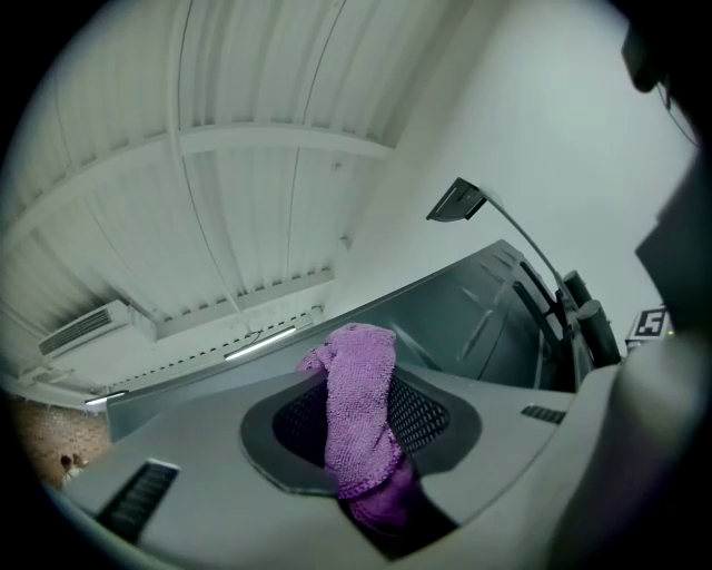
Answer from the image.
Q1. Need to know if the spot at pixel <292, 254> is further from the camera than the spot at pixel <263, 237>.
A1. Yes

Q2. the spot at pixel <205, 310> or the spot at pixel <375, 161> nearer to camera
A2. The spot at pixel <375, 161>

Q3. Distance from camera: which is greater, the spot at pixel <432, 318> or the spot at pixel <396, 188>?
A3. The spot at pixel <396, 188>

